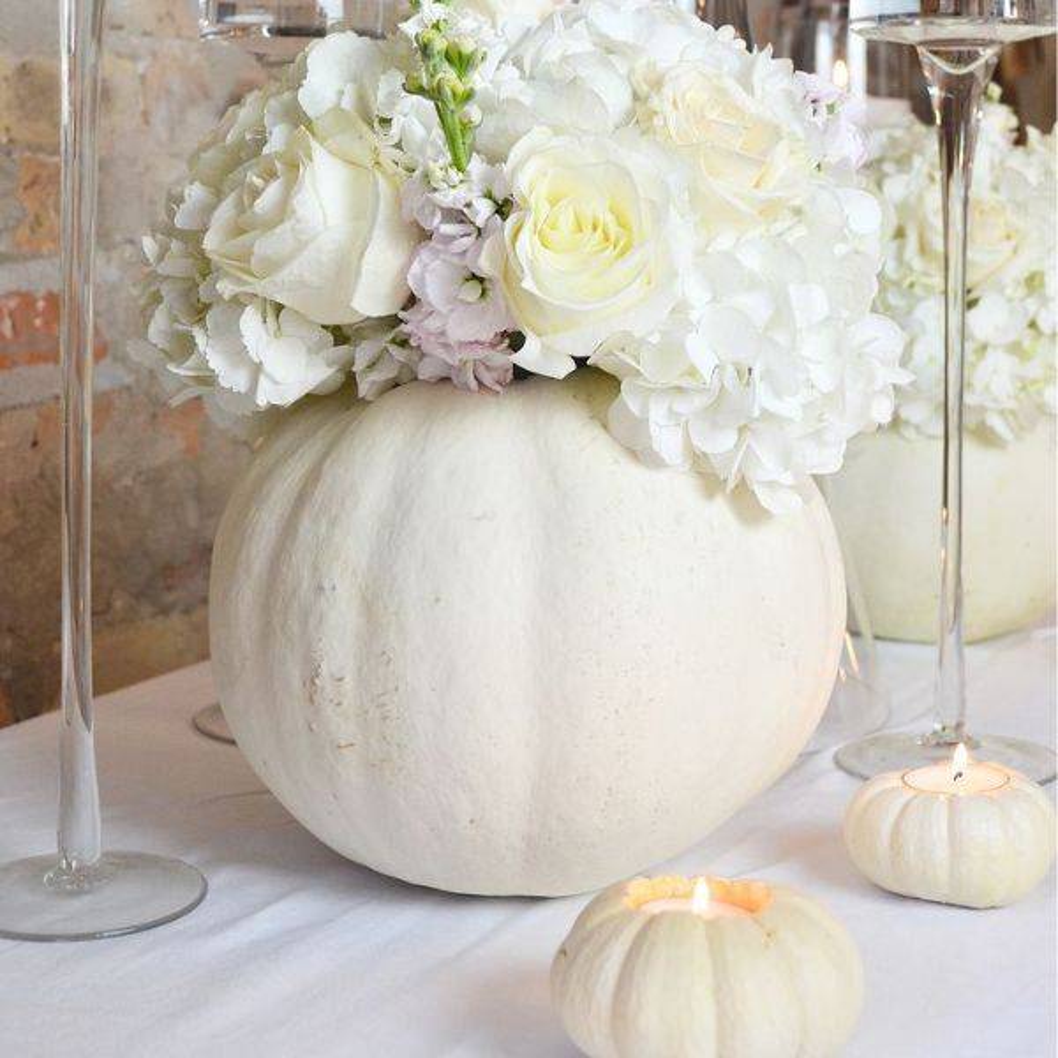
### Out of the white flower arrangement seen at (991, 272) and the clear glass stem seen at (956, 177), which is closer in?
clear glass stem

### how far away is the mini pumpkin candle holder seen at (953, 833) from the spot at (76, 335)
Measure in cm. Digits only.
35.5

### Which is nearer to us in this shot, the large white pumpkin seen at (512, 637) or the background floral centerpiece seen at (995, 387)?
large white pumpkin

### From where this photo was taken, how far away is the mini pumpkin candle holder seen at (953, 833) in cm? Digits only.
93.7

